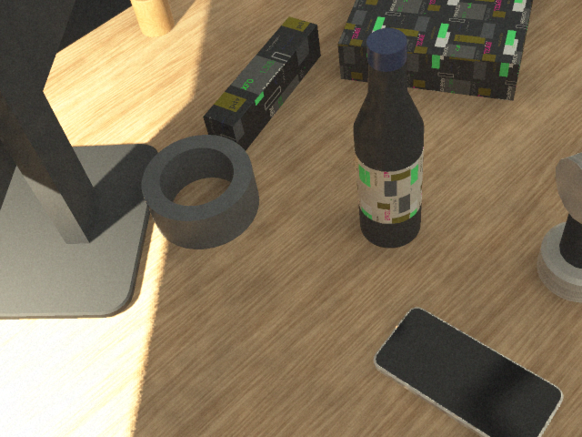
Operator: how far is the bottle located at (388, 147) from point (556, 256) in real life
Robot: 185 millimetres
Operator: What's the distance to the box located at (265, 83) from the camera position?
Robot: 808 millimetres
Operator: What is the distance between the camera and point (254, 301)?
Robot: 699 millimetres
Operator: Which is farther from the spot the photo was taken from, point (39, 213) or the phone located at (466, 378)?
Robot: Point (39, 213)
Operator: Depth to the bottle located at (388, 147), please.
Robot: 604 millimetres
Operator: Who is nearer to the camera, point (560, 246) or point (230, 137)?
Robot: Point (560, 246)
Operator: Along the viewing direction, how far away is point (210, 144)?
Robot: 763 millimetres
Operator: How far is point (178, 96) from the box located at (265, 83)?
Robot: 131 millimetres
